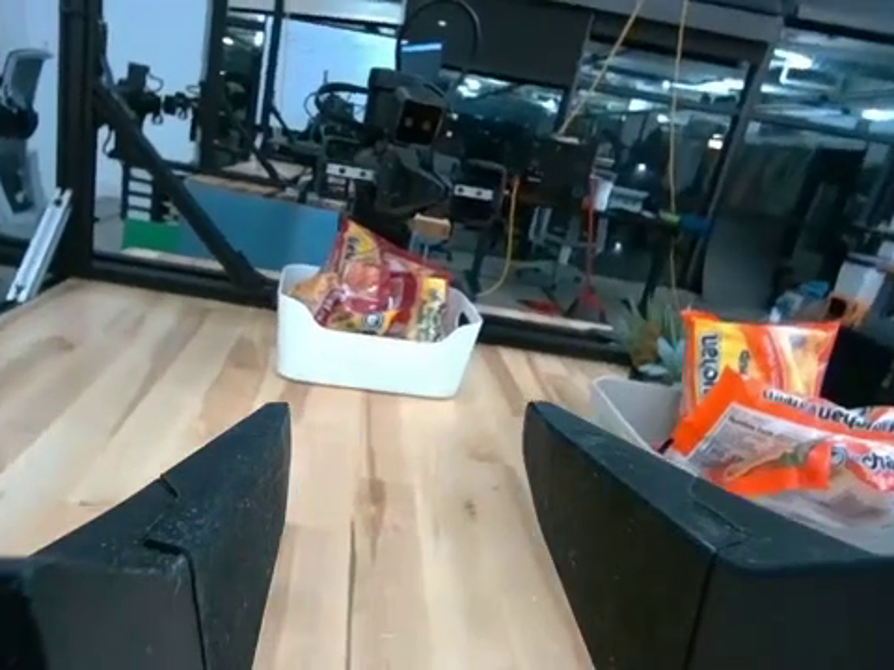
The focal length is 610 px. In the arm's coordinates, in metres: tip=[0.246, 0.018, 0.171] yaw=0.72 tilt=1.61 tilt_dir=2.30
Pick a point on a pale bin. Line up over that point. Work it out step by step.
Pale bin: at (634, 401)
Where the gripper would land: below the picture
Error right in the picture: about 0.225 m
Error up in the picture: about 0.340 m
Picture right, in the arm's axes = (cos(yaw), sin(yaw)) = (cos(0.72), sin(0.72)) = (0.752, 0.659)
Picture up, in the arm's axes = (-sin(yaw), cos(yaw)) = (-0.659, 0.752)
Move = error right * picture right + error up * picture up = 0.225 * (0.752, 0.659) + 0.340 * (-0.659, 0.752) = (-0.055, 0.404) m
New position = tip + move = (0.246, 0.018) + (-0.055, 0.404) = (0.191, 0.422) m
Distance to move = sqrt((-0.055)^2 + 0.404^2) = 0.408 m
Already lined up (within 0.02 m)? 0.408 >= 0.02, so no
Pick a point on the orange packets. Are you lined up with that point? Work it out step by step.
Orange packets: at (788, 401)
Where the gripper would land: below the picture
Error right in the picture: about 0.257 m
Error up in the picture: about 0.232 m
Picture right, in the arm's axes = (cos(yaw), sin(yaw)) = (cos(0.72), sin(0.72)) = (0.752, 0.659)
Picture up, in the arm's axes = (-sin(yaw), cos(yaw)) = (-0.659, 0.752)
Move = error right * picture right + error up * picture up = 0.257 * (0.752, 0.659) + 0.232 * (-0.659, 0.752) = (0.040, 0.344) m
New position = tip + move = (0.246, 0.018) + (0.040, 0.344) = (0.286, 0.362) m
Distance to move = sqrt(0.040^2 + 0.344^2) = 0.346 m
Lined up (within 0.02 m)? 0.346 >= 0.02, so no
